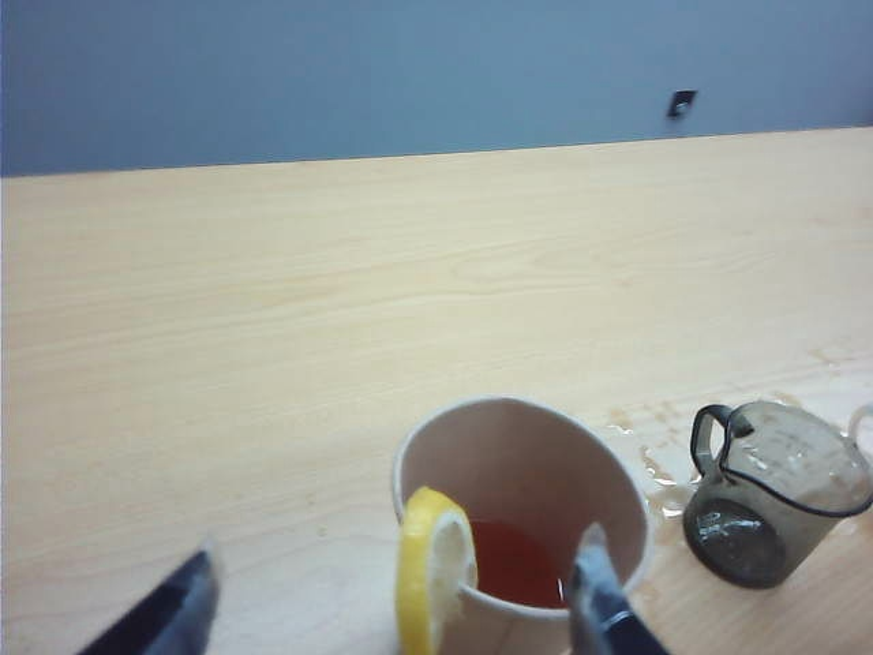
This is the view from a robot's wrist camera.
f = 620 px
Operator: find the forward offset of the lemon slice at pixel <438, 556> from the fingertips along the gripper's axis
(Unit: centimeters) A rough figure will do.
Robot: 4
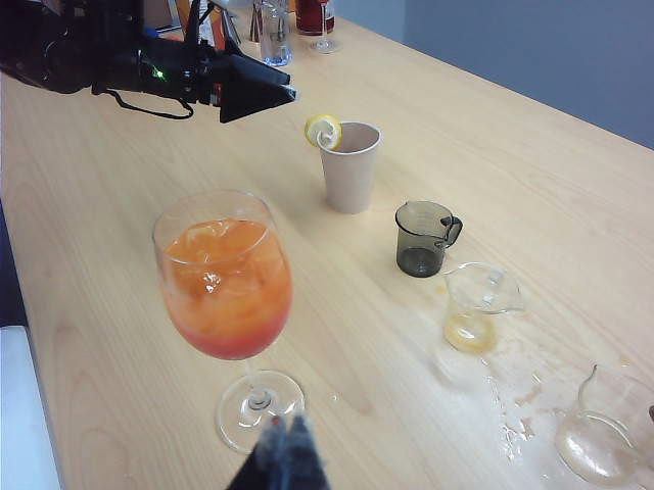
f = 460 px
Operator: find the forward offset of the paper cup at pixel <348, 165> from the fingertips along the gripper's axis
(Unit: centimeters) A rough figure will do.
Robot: 43
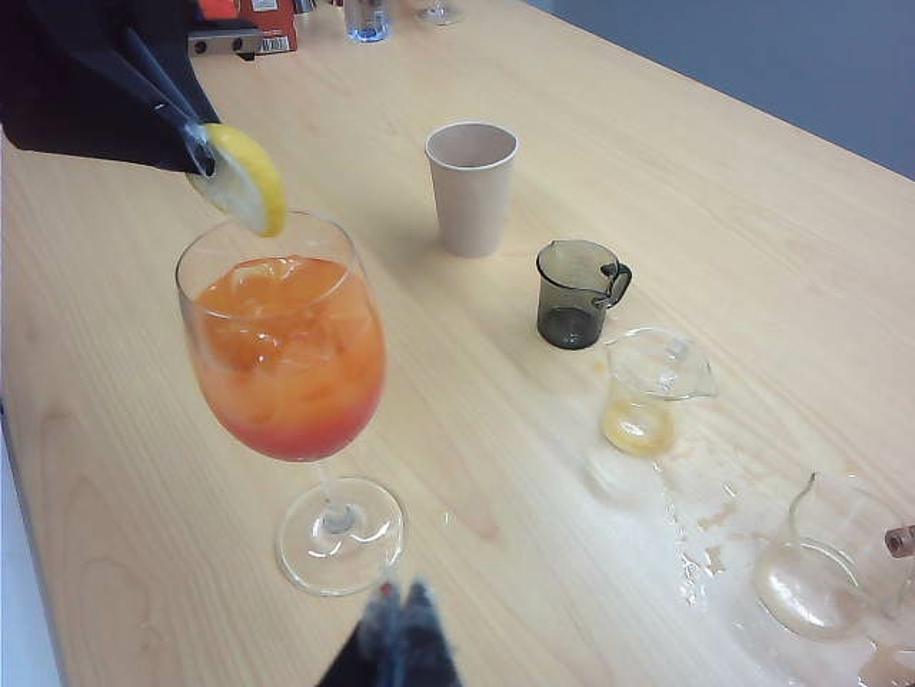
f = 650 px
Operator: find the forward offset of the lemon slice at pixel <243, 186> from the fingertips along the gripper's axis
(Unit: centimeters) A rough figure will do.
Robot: 16
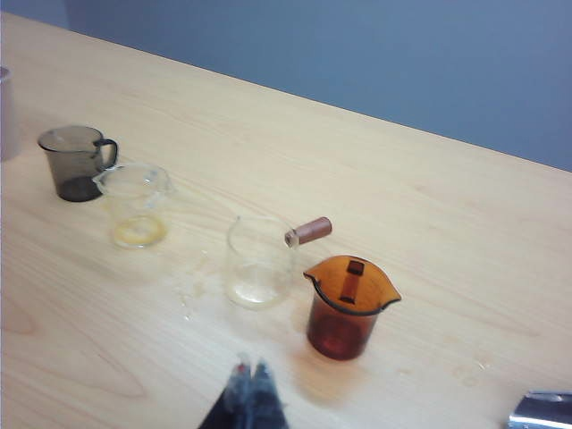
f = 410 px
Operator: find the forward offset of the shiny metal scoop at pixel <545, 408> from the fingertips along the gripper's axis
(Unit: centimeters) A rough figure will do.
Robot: 11
